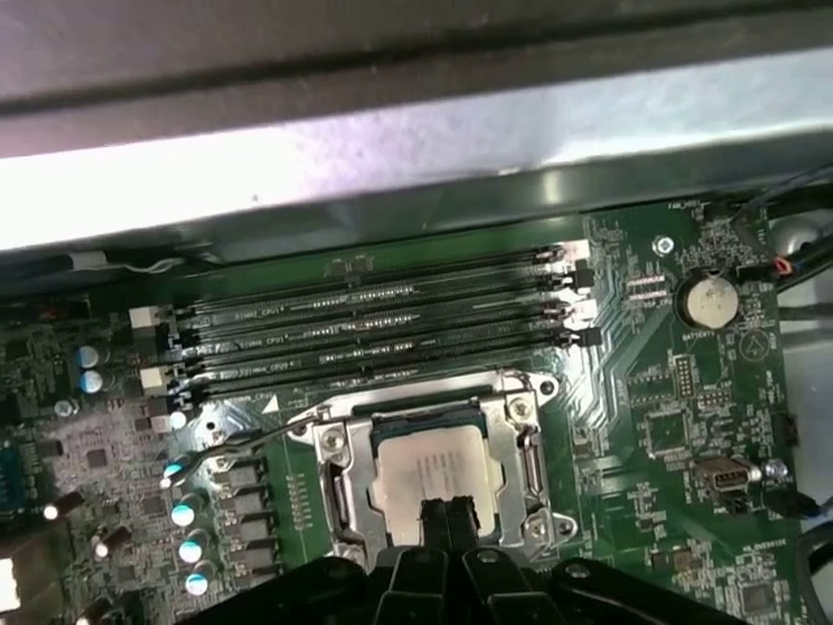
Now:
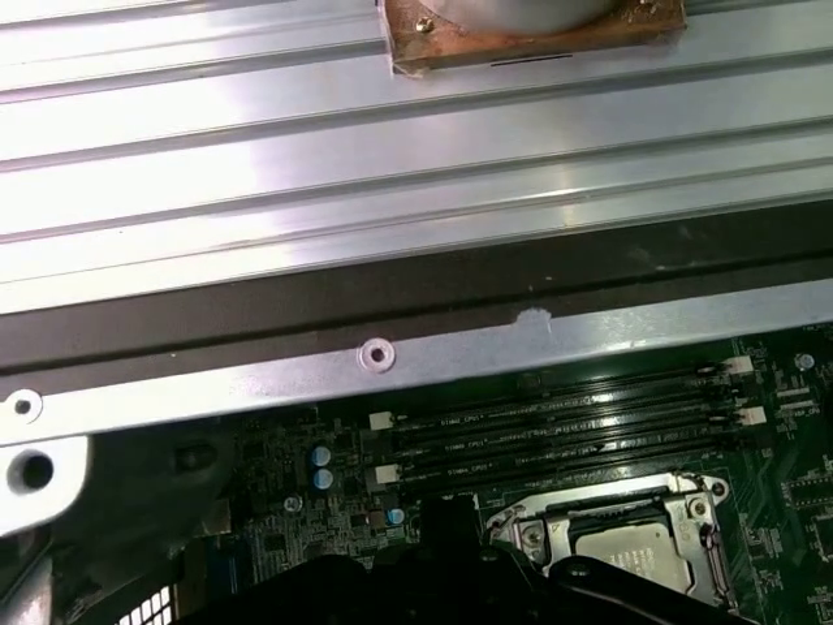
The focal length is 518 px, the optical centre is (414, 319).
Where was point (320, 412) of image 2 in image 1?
[92, 305]
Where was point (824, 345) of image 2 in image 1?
[689, 227]
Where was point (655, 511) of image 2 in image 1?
[470, 412]
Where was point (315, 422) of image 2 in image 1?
[87, 317]
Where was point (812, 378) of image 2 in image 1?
[670, 264]
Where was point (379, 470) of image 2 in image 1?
[146, 373]
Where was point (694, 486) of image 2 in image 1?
[520, 385]
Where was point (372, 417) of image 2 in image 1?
[133, 312]
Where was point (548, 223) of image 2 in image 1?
hidden
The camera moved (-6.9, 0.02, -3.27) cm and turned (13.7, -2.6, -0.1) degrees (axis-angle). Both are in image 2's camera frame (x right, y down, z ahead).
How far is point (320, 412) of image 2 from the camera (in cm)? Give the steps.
In image 1: (92, 305)
Lens distortion: small
Without the rotation = (92, 305) rotated by (-13.7, 2.6, 0.1) degrees = (117, 429)
Parallax in x = 117 − 320 = -203 px
Pixels from centre = 117 − 414 = -297 px
Depth = (focal length × move right − pixels from centre × move ahead) ÷ parallax = (518 × (-6.9) − (-297) × (-3.27)) ÷ (-203) = (-3574.2 − 971.19) ÷ (-203) = -4545.39 ÷ (-203) = 22.4 cm
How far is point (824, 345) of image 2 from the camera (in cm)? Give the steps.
In image 1: (689, 227)
Lens distortion: small
Without the rotation = (689, 227) rotated by (-13.7, 2.6, 0.1) degrees = (716, 352)
Parallax in x = 716 − 824 = -108 px
Pixels from centre = 716 − 414 = 302 px
Depth = (focal length × move right − pixels from centre × move ahead) ÷ parallax = (518 × (-6.9) − 302 × (-3.27)) ÷ (-108) = (-3574.2 − (-987.54)) ÷ (-108) = -2586.66 ÷ (-108) = 24.0 cm
